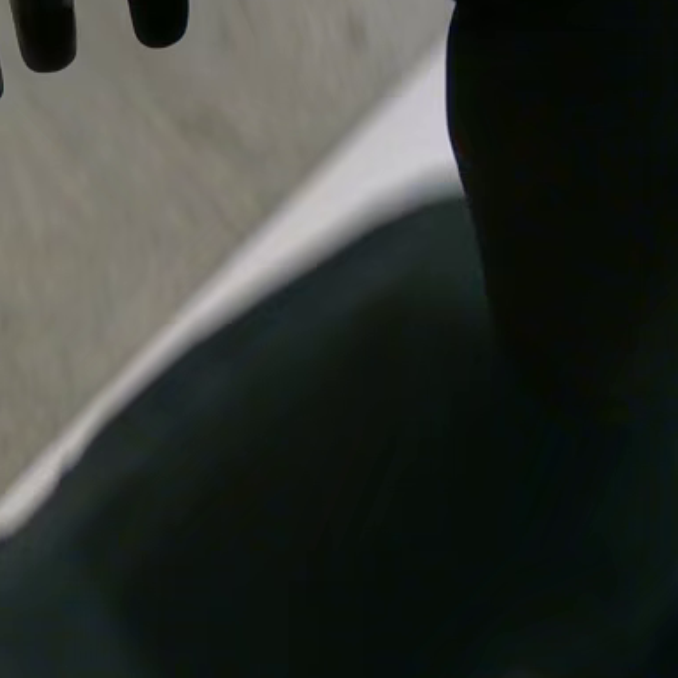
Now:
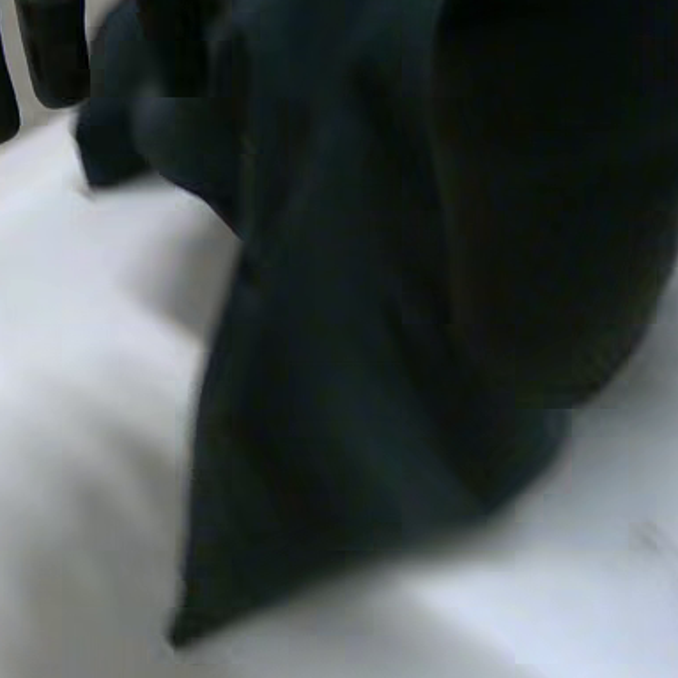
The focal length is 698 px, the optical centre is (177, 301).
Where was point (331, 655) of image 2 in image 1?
out of view
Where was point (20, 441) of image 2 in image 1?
out of view
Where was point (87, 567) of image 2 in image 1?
out of view
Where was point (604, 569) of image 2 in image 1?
out of view
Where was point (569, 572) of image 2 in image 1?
out of view
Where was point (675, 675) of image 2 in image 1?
out of view
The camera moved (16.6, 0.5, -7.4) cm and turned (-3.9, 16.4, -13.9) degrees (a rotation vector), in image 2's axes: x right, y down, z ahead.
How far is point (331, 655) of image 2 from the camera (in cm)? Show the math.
In image 1: out of view, so can't triangulate
Estimated depth ≈ 16.9 cm
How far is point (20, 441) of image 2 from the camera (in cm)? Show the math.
In image 1: out of view, so can't triangulate
Estimated depth ≈ 27.5 cm
